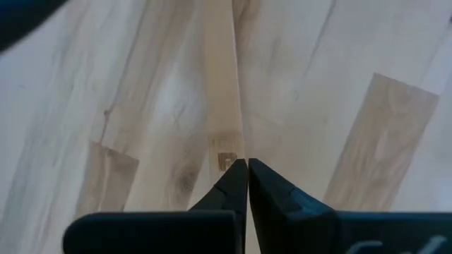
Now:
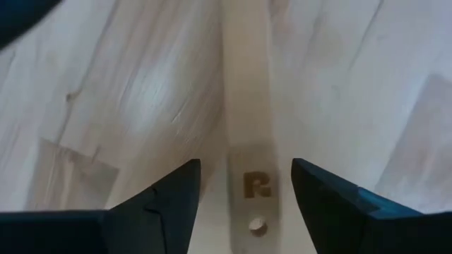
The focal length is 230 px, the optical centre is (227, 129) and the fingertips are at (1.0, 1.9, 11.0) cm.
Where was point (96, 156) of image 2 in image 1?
[125, 152]
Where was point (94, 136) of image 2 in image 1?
[123, 138]
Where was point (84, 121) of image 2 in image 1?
[116, 128]
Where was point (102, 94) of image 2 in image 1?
[126, 109]
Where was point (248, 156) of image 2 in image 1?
[220, 142]
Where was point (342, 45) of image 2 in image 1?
[296, 58]
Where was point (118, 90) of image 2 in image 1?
[137, 105]
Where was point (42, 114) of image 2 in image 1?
[90, 124]
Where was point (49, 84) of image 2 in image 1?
[93, 103]
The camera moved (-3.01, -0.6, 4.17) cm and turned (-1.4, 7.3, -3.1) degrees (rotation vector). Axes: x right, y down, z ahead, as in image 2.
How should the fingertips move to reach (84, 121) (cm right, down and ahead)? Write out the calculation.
In image 1: (116, 128)
Lens distortion: small
Without the rotation = (116, 128) rotated by (1.4, -7.3, 3.1) degrees = (78, 115)
Parallax in x = 78 - 84 = -6 px, too small to triangulate
Estimated depth: about 11.2 cm
Right of the camera = (x - centre x) * depth / focal length = (84 - 227) * 11.2 / 230 = -7.0 cm
Down from the camera = (y - centre y) * depth / focal length = (121 - 129) * 11.2 / 230 = -0.4 cm
Offset = (right, down, depth) - fingertips = (-7.0, -0.4, 11.2) - (1.0, 1.9, 11.0) = (-8.0, -2.3, 0.2) cm
Would the fingertips close on that exact spot? no
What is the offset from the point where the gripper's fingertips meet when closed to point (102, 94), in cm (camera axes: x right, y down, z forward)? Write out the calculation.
In image 1: (126, 109)
Lens distortion: small, but the shift is too small to rely on once the turn is undone
Estimated depth: about 11.2 cm
Right of the camera = (x - centre x) * depth / focal length = (102 - 227) * 11.2 / 230 = -6.1 cm
Down from the camera = (y - centre y) * depth / focal length = (94 - 129) * 11.2 / 230 = -1.7 cm
Offset = (right, down, depth) - fingertips = (-6.1, -1.7, 11.2) - (1.0, 1.9, 11.0) = (-7.1, -3.6, 0.2) cm
Would the fingertips close on that exact spot? no
